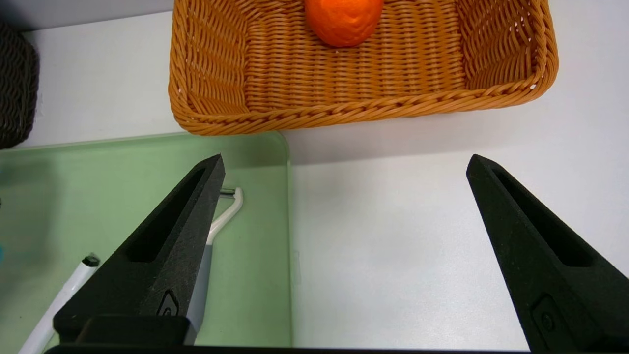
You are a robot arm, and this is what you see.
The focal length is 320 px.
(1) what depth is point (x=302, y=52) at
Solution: 0.338 meters
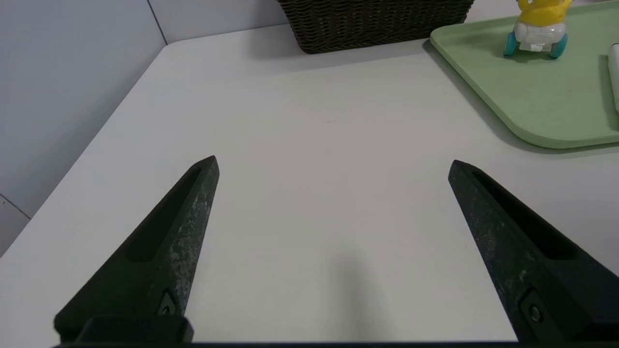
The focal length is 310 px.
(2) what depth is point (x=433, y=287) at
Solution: 0.181 meters
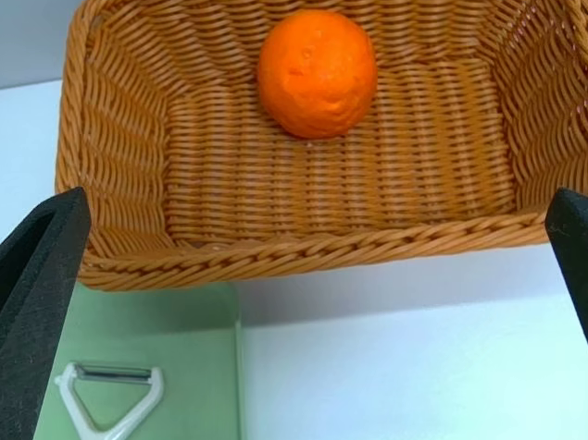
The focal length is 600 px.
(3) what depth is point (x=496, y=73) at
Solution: 0.396 meters
